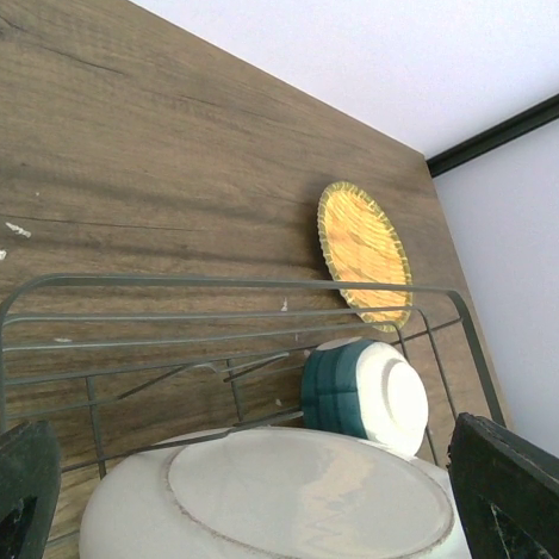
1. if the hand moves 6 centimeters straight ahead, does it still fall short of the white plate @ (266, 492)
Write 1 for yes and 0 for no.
1
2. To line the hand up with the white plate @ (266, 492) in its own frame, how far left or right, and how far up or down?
right 0.6 centimeters; down 10.0 centimeters
